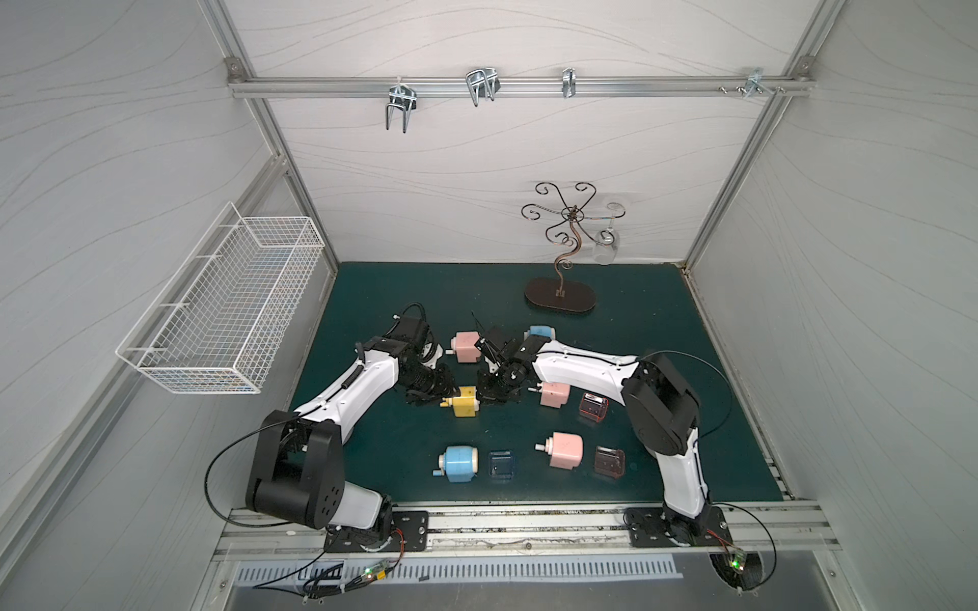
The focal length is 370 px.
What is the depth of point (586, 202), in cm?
93.5
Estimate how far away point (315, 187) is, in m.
1.039
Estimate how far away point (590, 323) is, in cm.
110.7
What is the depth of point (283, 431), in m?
0.440
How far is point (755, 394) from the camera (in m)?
0.976
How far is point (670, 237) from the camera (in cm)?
119.6
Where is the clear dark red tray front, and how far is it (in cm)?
(609, 462), 83.4 cm
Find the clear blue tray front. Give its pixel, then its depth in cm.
(501, 467), 83.5 cm
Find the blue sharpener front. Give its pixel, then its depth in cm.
(459, 463), 75.9 cm
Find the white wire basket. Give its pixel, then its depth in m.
(258, 271), 0.781 m
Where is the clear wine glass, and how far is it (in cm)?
(603, 248), 104.3 cm
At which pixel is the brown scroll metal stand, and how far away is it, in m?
(545, 294), 1.136 m
